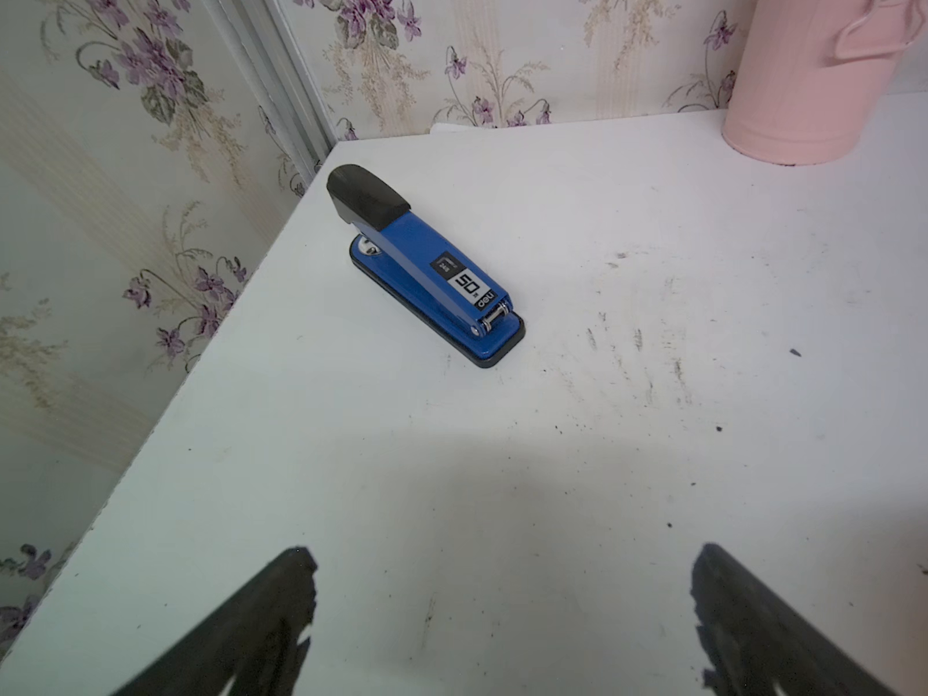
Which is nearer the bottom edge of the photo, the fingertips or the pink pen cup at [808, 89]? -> the fingertips
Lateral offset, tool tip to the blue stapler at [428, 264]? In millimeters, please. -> left by 40 mm
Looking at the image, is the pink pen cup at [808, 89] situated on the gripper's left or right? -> right
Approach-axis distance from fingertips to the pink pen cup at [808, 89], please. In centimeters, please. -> 22.3 cm
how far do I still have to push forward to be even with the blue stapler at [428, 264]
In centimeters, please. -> 14.5 cm
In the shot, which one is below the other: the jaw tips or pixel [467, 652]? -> pixel [467, 652]
